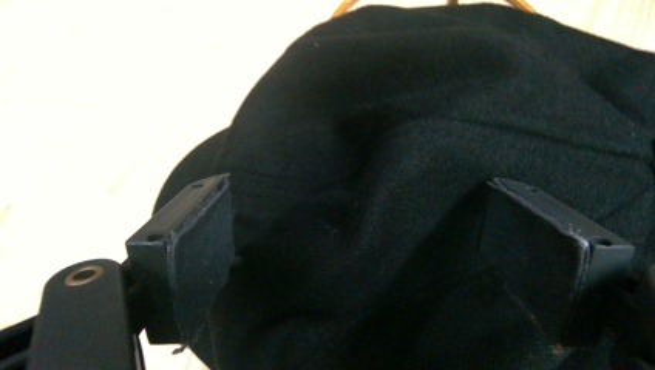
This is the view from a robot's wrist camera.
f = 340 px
**How far is the point at (x=150, y=153) from where the picture was taken?**
21.9 centimeters

**Which is nearer in depth, the point at (x=102, y=162) or the point at (x=504, y=170)?**
the point at (x=504, y=170)

**Camera distance of the point at (x=558, y=14)?**
23.4 centimeters

**Distance from the point at (x=102, y=225) to the point at (x=558, y=14)?**
33.4 centimeters

**What's the depth to the point at (x=149, y=216)?**
20.5 centimeters

**Please report the distance between the lens and the point at (x=102, y=225).**
20.4 centimeters

**Let me check the distance from the point at (x=101, y=225) to the point at (x=102, y=162).**
4.3 centimeters

**Depth reading at the point at (x=101, y=225)?**
20.4 centimeters

